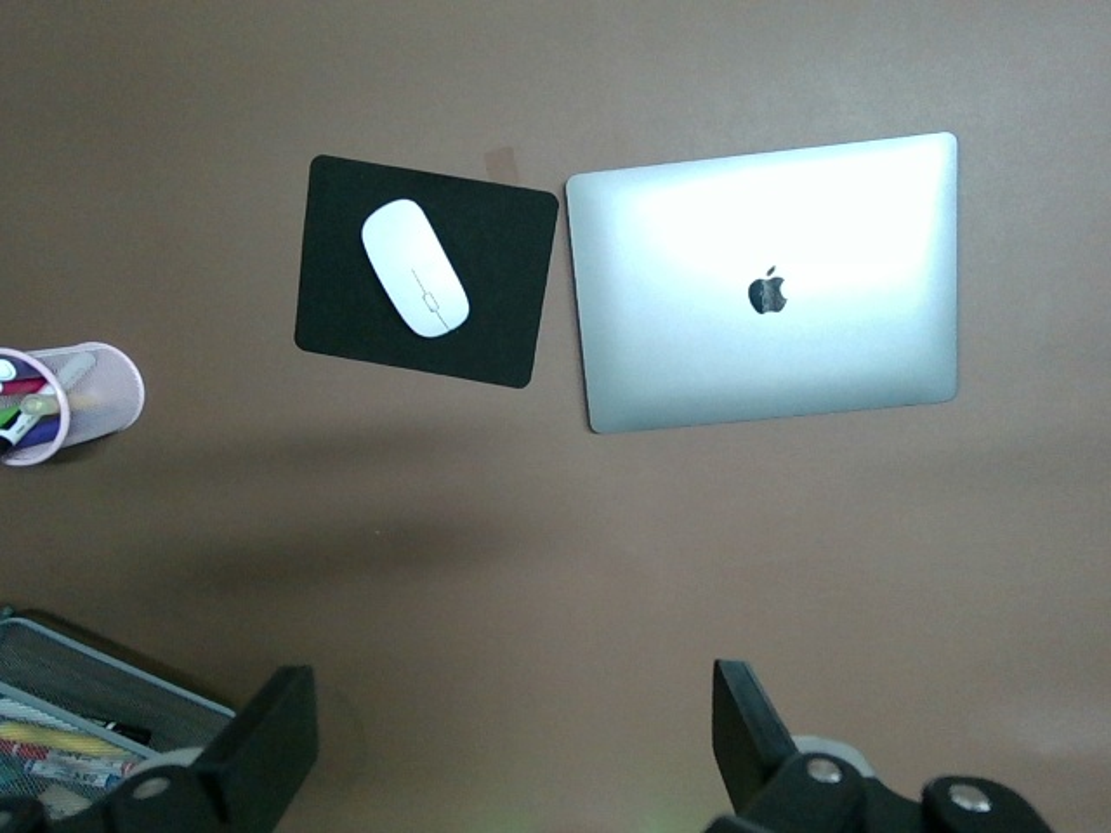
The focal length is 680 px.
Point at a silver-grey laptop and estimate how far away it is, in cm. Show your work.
Position in the image: (766, 285)
Opposite edges: (578, 302), (955, 266)
Size in pixels = √((955 - 578)² + (302 - 266)²) = 379 px
Physical size ≈ 30.0 cm
Distance = focal length × physical size / size in pixels = 680 × 30.0 / 379 = 53.8 cm
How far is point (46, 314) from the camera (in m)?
0.585
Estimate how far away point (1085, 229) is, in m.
0.523
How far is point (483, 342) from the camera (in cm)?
56.7
